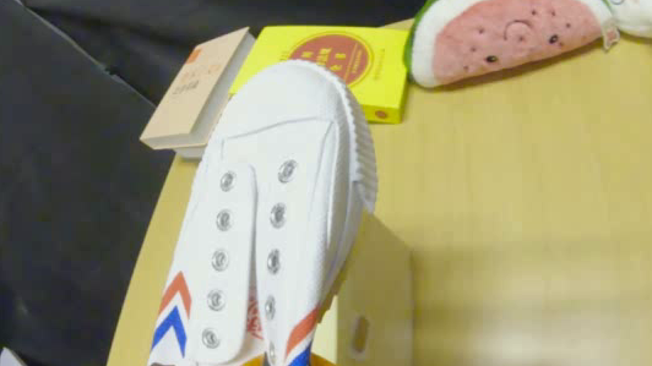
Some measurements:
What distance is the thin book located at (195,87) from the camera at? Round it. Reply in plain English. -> In camera coordinates, the thin book located at (195,87) has a depth of 0.70 metres.
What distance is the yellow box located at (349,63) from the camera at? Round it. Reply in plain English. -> In camera coordinates, the yellow box located at (349,63) has a depth of 0.58 metres.
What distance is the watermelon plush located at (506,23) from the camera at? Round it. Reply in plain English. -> In camera coordinates, the watermelon plush located at (506,23) has a depth of 0.42 metres.
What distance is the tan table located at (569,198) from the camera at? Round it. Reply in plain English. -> In camera coordinates, the tan table located at (569,198) has a depth of 0.37 metres.
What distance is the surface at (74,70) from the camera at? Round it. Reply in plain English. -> In camera coordinates, the surface at (74,70) has a depth of 0.91 metres.
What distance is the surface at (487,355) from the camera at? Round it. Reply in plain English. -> In camera coordinates, the surface at (487,355) has a depth of 0.33 metres.
